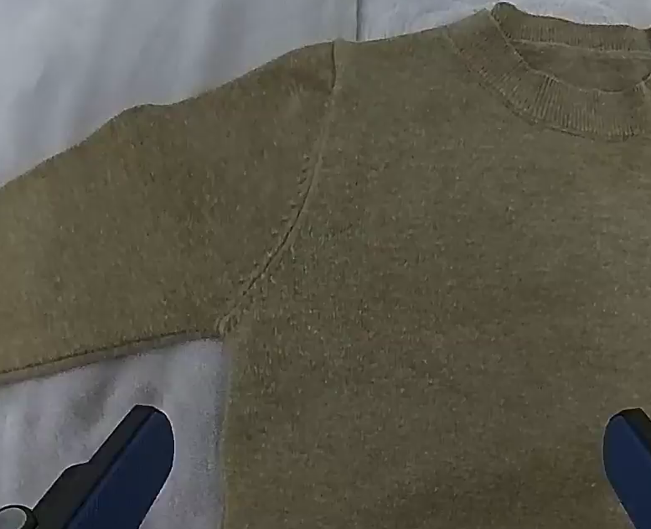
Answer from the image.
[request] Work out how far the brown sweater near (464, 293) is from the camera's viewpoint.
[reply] Around 0.254 metres
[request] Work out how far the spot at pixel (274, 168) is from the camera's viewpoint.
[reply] Around 0.289 metres
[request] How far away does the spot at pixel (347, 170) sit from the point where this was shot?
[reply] Around 0.282 metres
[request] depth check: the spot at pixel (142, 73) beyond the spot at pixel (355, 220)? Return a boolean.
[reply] True
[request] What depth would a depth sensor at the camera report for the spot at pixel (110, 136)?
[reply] Around 0.301 metres
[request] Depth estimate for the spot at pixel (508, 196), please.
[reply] Around 0.264 metres
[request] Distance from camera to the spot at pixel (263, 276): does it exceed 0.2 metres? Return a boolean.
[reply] True
